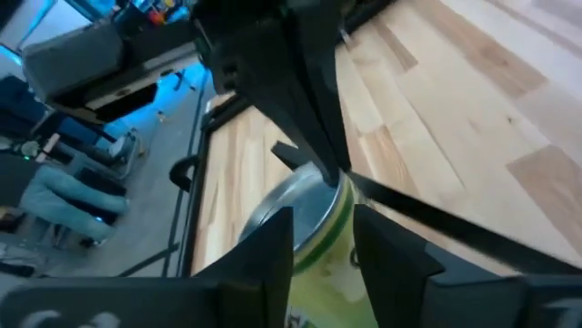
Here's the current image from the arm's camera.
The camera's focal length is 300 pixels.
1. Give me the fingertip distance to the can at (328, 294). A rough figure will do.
I'd put it at 4cm.
